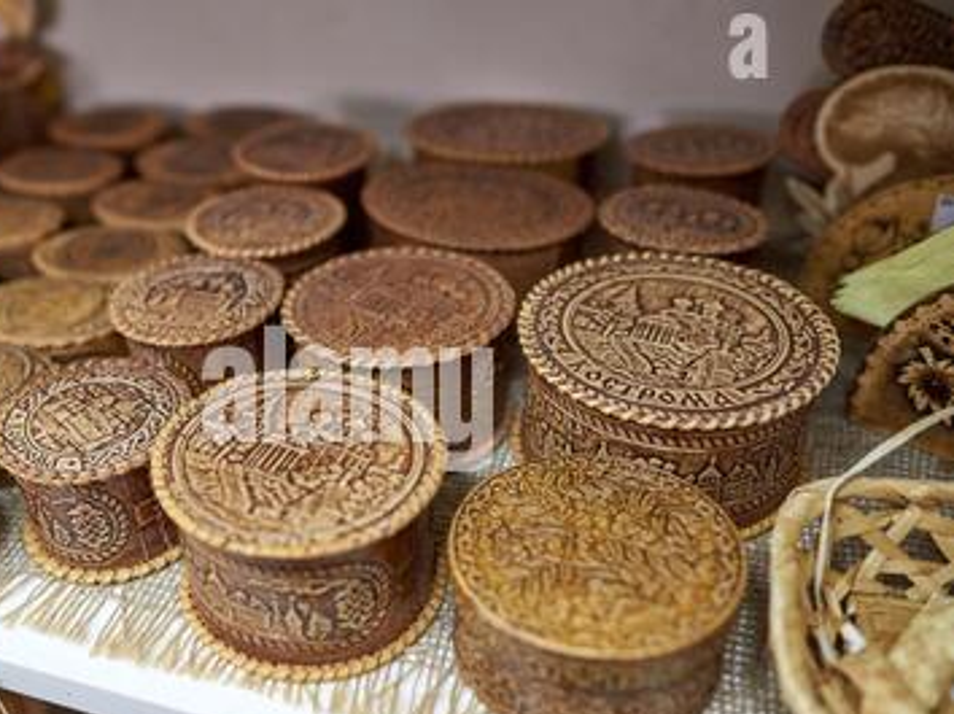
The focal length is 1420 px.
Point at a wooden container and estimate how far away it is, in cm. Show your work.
Position in the image: (677, 373)
Opposite edges: (518, 330), (809, 408)
Size in the image = sqrt((809 - 518)^2 + (408 - 330)^2) = 301 px
True size: about 10.3 cm
Distance from the camera = focal length * true size / size in the image = 1420 * 10.3 / 301 = 48.6 cm
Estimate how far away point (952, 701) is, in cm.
43.3
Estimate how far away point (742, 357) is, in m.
0.486
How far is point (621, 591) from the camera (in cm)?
43.4
